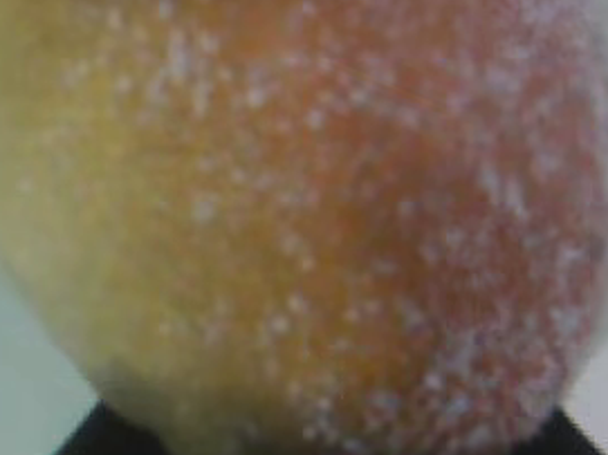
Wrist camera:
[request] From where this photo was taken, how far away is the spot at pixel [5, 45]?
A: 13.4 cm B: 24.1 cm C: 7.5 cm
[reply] C
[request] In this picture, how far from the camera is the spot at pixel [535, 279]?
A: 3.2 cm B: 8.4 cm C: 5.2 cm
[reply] B
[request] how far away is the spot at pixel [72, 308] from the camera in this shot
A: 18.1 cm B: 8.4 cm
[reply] B
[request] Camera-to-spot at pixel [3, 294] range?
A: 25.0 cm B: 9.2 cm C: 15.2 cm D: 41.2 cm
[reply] A
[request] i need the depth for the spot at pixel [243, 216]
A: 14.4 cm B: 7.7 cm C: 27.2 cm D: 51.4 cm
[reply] B
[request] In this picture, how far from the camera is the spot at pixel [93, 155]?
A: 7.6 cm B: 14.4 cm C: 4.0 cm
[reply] A
